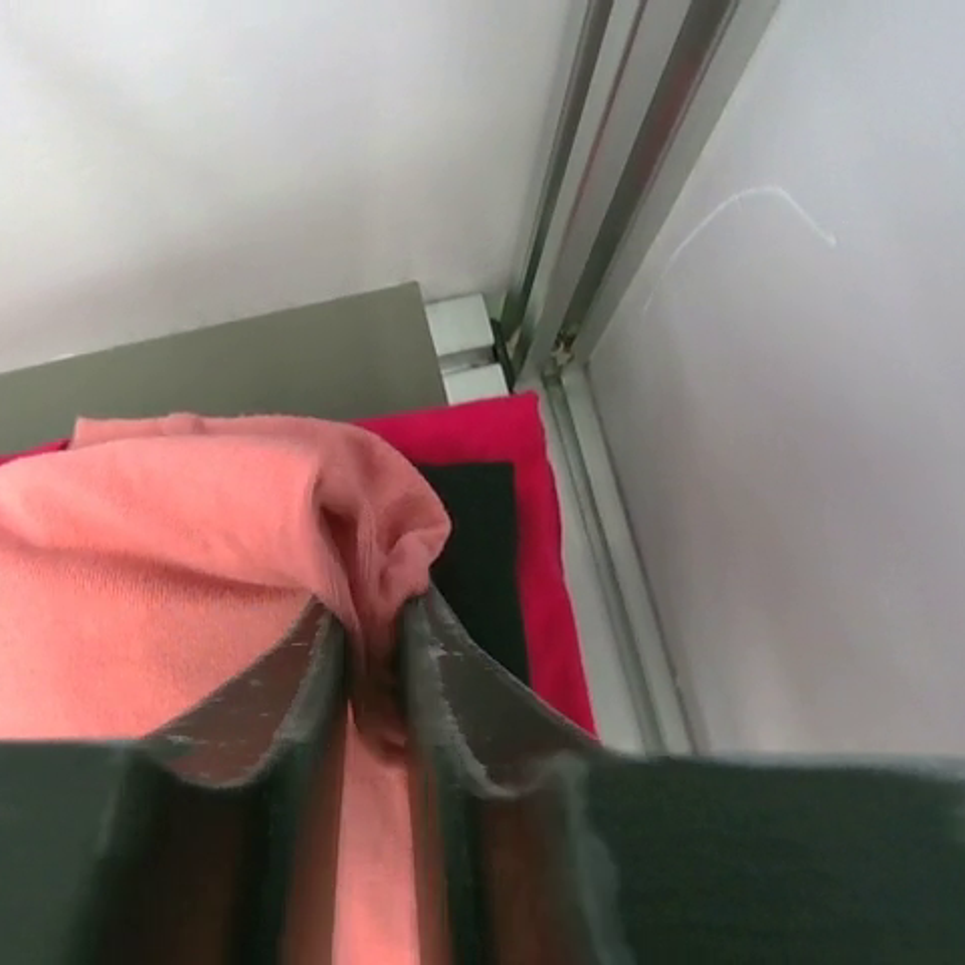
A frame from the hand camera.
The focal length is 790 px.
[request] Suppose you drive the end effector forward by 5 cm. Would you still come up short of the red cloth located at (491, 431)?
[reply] Yes
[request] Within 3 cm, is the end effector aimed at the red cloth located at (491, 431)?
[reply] No
